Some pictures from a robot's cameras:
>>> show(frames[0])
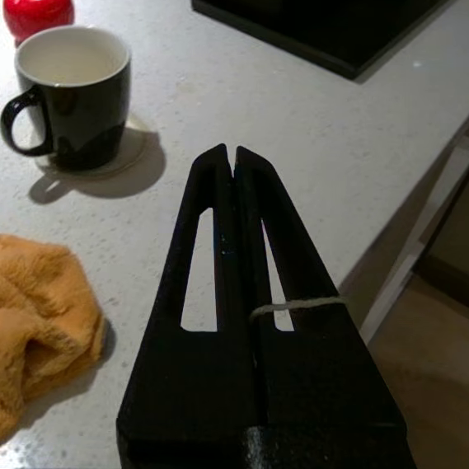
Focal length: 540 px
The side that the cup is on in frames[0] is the left.
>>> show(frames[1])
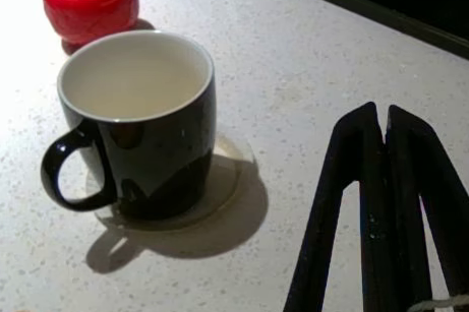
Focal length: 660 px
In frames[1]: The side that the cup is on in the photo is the left.
